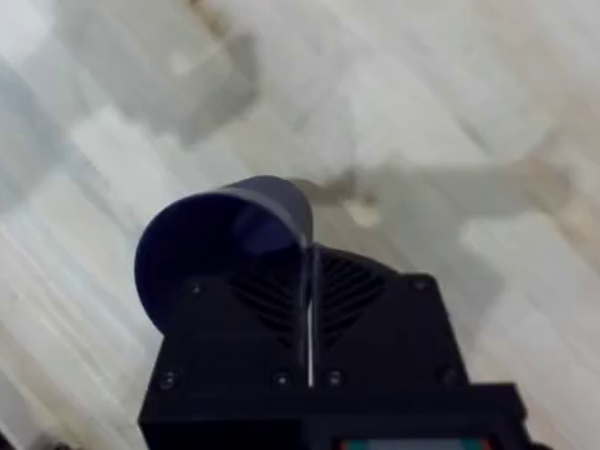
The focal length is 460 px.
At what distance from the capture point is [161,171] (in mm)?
356

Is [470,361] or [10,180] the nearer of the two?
[470,361]

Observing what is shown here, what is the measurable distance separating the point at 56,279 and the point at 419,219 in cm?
29.4

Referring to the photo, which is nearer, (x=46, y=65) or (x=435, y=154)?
(x=435, y=154)

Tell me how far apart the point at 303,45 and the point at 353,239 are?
0.481 ft

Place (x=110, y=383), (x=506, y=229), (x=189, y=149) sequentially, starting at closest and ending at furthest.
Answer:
(x=506, y=229) → (x=189, y=149) → (x=110, y=383)

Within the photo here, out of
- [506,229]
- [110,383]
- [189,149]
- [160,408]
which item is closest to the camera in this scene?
[160,408]

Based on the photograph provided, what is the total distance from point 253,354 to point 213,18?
0.945 ft

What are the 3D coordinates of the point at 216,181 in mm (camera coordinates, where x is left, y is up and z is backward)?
(64, 33, -354)

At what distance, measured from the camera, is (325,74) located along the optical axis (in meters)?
0.331

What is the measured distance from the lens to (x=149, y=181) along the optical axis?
35.8cm

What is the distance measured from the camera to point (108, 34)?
0.350 m

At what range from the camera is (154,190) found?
0.359 meters

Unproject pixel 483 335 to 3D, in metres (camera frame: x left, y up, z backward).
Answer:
(-0.134, -0.081, -0.336)

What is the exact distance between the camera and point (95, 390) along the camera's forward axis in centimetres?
38.2

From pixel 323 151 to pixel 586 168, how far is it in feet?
0.602

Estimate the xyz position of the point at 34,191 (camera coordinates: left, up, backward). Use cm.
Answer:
(21.6, 2.7, -37.2)

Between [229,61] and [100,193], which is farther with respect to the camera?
[100,193]

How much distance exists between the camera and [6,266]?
382mm

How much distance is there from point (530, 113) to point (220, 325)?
0.909ft

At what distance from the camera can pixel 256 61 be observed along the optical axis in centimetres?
33.7

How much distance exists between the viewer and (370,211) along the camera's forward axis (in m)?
0.338

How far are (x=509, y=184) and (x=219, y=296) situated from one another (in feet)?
0.820
